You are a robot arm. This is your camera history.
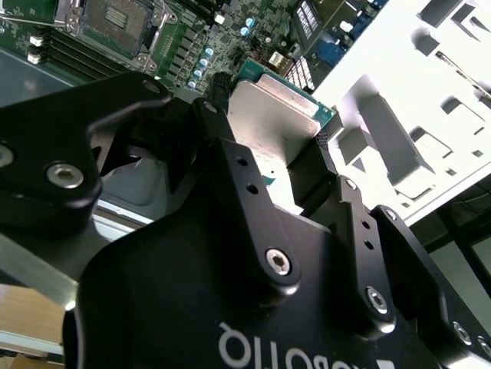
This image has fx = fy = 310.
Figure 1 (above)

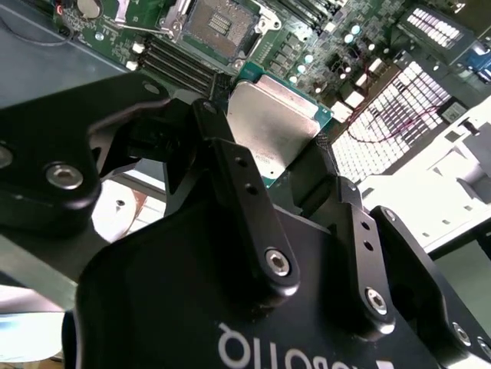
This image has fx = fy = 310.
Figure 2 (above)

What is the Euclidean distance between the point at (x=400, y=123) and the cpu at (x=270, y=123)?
16.4 cm
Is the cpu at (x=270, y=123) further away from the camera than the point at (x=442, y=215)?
No
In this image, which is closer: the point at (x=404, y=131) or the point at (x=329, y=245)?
The point at (x=329, y=245)
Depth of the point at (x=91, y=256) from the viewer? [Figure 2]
6.6 cm
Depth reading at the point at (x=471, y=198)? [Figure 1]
158.6 cm
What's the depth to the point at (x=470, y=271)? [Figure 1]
144.8 cm
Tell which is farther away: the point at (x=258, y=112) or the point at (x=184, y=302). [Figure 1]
The point at (x=258, y=112)
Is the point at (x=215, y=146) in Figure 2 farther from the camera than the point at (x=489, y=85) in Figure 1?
No
